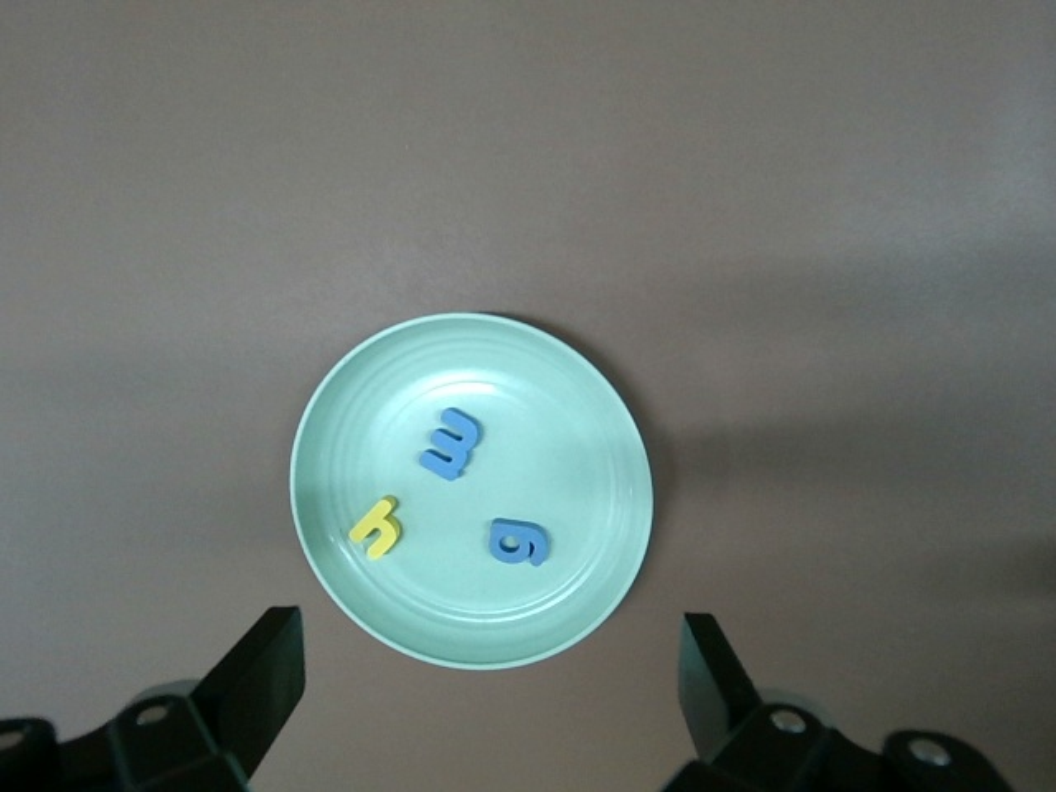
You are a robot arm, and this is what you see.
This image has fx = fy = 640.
[request] 6 inches wide hole, the green plate pass or not
[reply] No.
